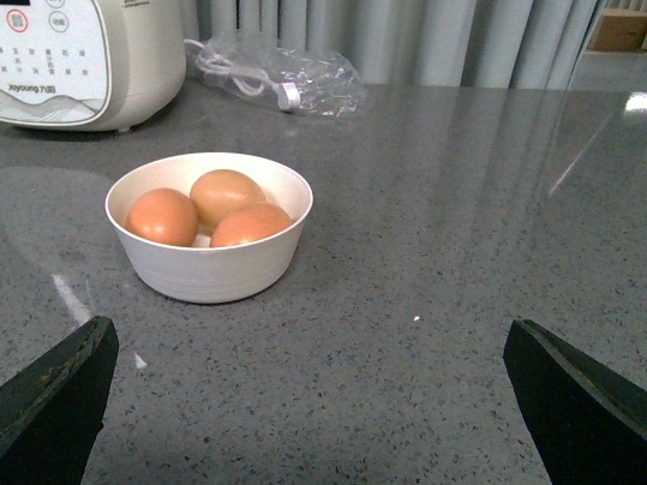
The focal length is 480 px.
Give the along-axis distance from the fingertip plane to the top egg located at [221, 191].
190 millimeters
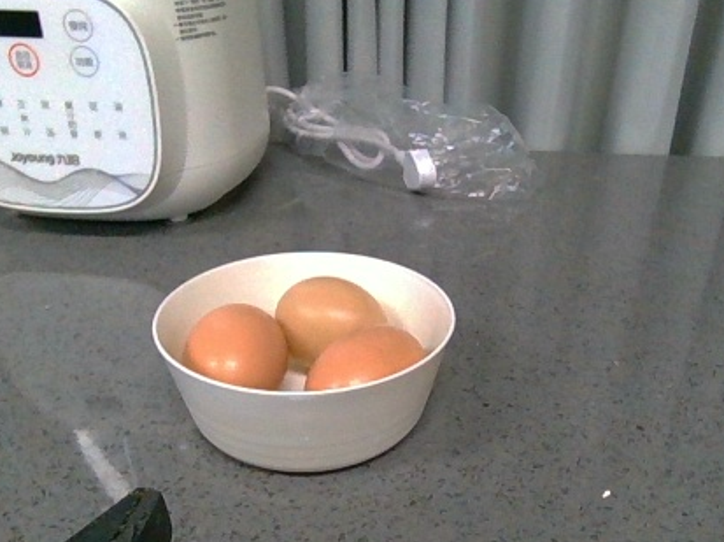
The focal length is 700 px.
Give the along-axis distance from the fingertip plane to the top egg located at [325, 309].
188 millimeters
